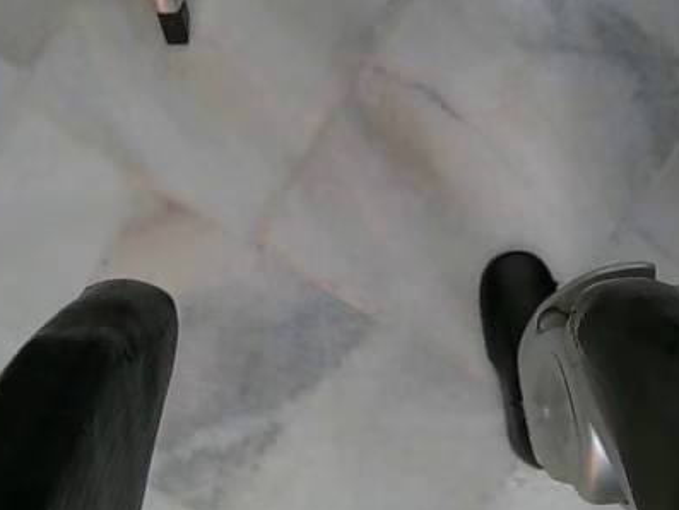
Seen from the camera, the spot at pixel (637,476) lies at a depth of 8.4 cm.
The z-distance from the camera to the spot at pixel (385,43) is 63.1 cm.
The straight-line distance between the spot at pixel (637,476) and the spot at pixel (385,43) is 58.8 cm.
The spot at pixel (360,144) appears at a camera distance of 63.3 cm.
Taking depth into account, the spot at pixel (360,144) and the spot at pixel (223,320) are 20.5 cm apart.
